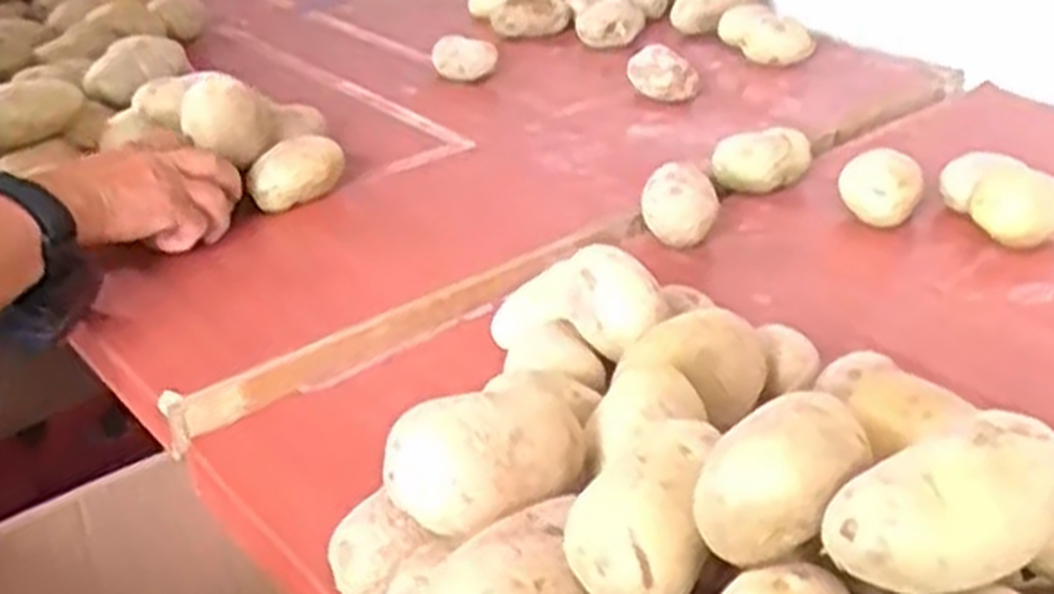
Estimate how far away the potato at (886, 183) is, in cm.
79.9
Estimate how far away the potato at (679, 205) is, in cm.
78.0
